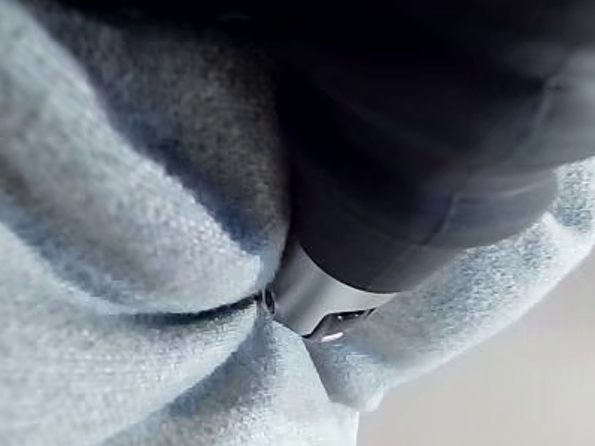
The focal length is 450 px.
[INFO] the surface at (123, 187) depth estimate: 0.061 m.
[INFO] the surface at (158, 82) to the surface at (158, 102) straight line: 0.003 m.
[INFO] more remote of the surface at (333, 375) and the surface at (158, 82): The surface at (333, 375).
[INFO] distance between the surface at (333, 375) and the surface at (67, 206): 0.084 m.
